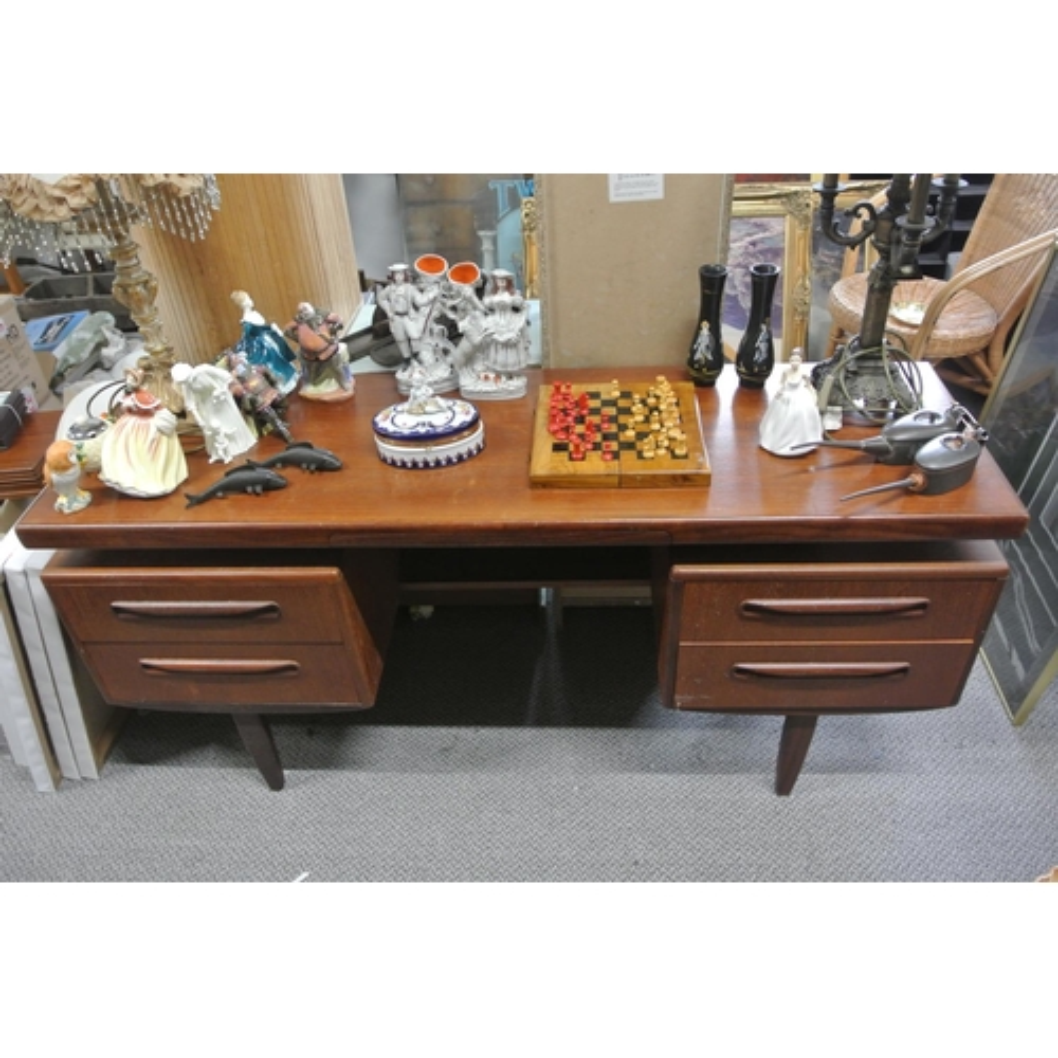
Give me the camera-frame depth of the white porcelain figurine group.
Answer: 1.98 m or so.
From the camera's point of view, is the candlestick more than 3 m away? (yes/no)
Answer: no
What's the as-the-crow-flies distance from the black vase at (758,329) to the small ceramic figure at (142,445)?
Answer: Somewhere around 0.99 m.
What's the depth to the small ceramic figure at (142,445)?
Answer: Depth: 1.73 m.
